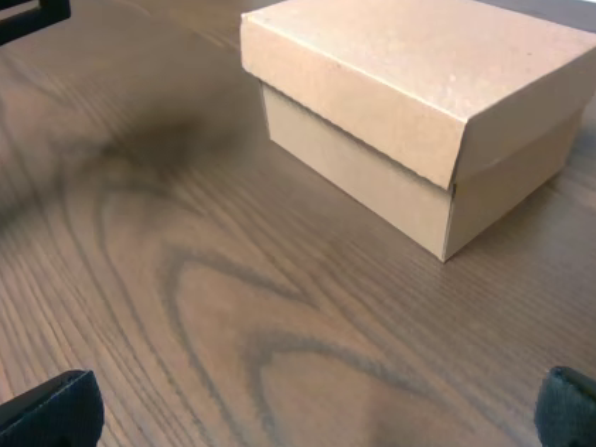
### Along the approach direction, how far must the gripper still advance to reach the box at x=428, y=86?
7 in

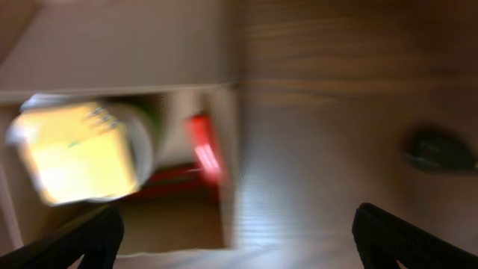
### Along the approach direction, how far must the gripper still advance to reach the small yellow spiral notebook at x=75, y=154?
4 in

